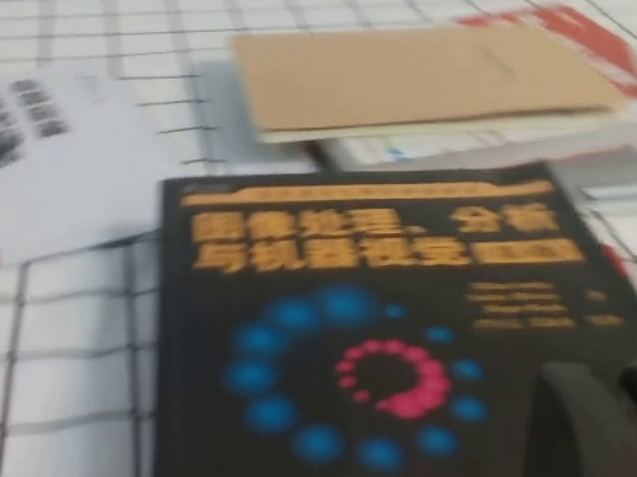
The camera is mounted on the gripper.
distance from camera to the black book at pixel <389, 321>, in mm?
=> approximately 336 mm
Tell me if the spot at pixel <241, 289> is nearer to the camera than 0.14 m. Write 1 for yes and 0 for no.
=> 0
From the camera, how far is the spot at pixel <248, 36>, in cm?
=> approximately 57.7 cm
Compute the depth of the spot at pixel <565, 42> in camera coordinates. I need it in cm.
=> approximately 61.1 cm
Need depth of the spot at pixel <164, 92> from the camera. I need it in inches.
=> approximately 22.4 in
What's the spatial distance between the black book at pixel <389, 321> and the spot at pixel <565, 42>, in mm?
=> approximately 349 mm
